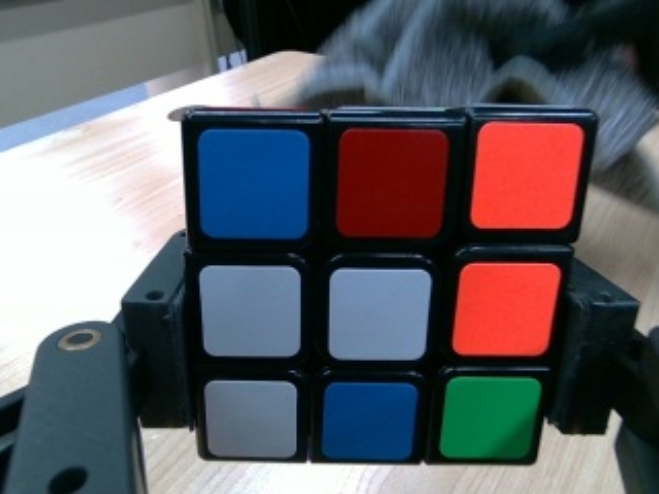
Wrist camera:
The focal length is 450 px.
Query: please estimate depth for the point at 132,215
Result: Maybe 31.9 cm.
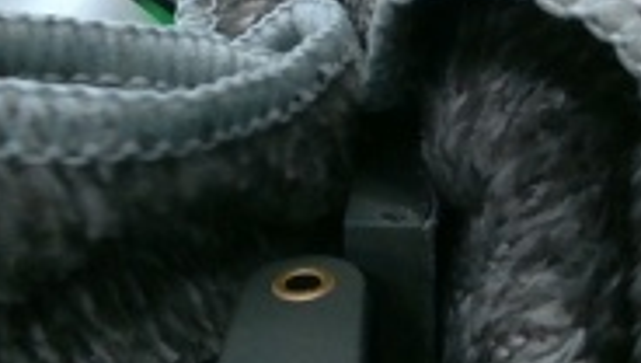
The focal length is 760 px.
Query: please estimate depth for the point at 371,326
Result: Maybe 7.0 cm.
